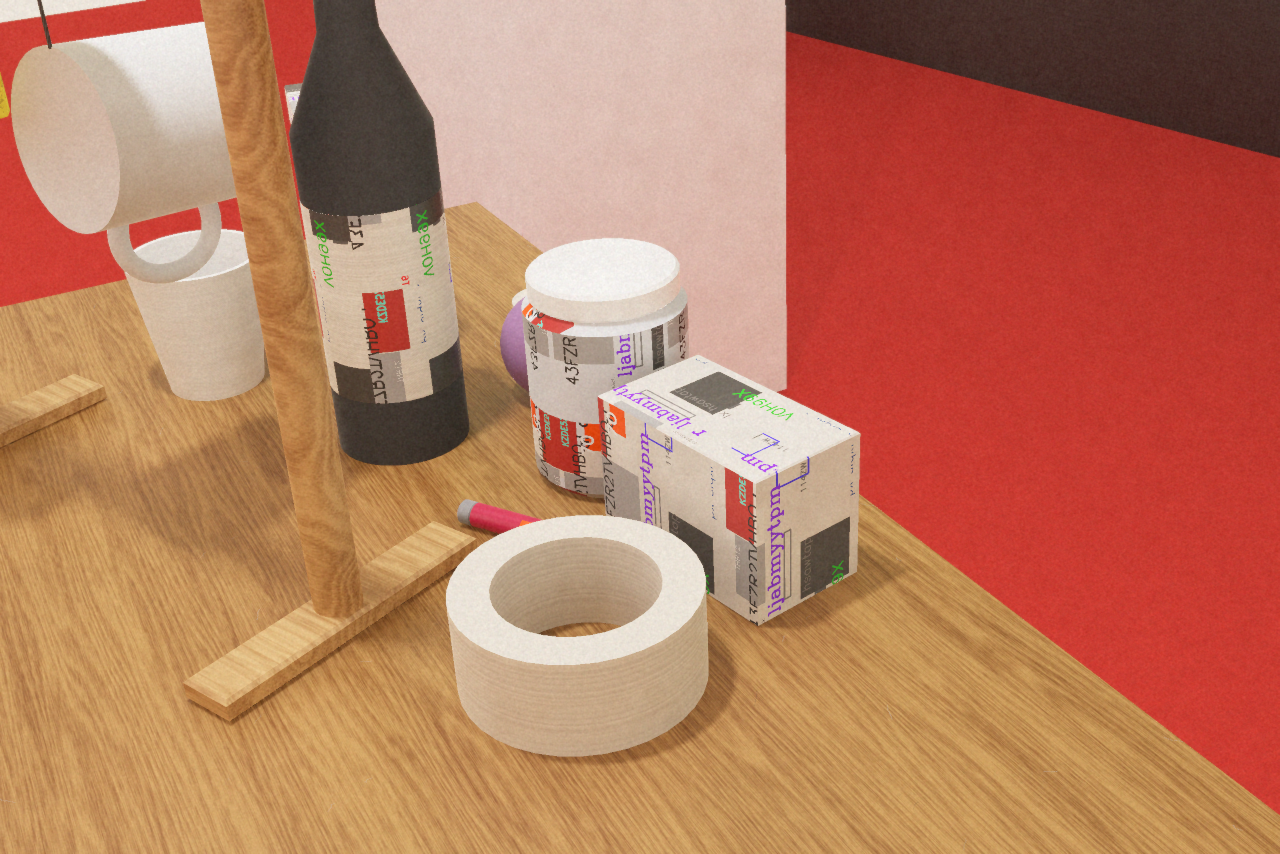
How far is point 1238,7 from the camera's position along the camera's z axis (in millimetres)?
3110

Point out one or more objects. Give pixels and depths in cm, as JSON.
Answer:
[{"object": "jar", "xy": [595, 343], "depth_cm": 76.9}, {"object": "mug", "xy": [126, 138], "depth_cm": 67.5}]

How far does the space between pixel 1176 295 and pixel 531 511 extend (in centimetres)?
203.8

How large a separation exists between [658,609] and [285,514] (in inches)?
10.50

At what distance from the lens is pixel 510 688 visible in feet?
2.07

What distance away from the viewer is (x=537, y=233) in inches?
80.01

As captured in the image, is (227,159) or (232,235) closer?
(227,159)

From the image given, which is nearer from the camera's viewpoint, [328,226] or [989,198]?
[328,226]

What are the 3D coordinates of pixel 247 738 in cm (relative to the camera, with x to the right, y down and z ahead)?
(-17.0, 13.5, 66.0)

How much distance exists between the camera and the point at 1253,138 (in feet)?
10.44

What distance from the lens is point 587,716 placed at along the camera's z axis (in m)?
0.63

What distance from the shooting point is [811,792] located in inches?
24.17

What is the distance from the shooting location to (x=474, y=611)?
652mm

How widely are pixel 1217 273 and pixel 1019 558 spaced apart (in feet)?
3.29

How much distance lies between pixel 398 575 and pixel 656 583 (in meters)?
0.14

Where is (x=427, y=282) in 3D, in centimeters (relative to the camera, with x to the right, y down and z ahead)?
(-11.5, -7.8, 82.2)

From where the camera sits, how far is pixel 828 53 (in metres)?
4.01

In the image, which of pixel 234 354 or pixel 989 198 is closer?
pixel 234 354
